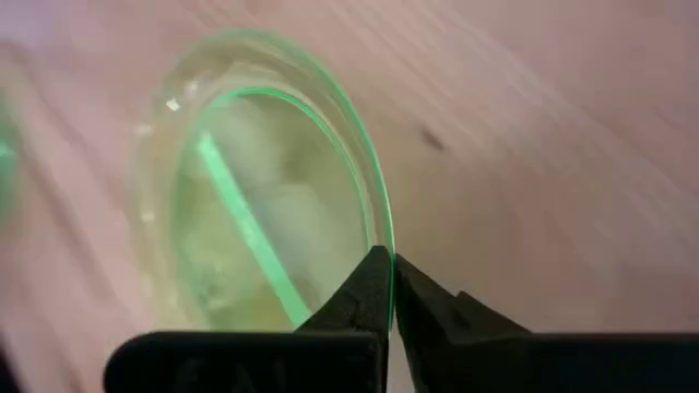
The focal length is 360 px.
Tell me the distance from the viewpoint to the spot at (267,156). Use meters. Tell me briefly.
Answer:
Maybe 0.147 m.
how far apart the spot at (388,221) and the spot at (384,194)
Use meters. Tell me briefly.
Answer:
Looks like 0.009 m.
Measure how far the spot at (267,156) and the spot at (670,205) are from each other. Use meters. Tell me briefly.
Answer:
0.131 m or so.
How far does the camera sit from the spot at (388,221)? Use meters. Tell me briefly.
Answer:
The depth is 0.125 m.
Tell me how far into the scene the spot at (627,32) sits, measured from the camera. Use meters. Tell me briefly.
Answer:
The depth is 0.089 m.
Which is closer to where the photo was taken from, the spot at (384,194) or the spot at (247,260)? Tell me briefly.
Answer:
The spot at (384,194) sits closer.
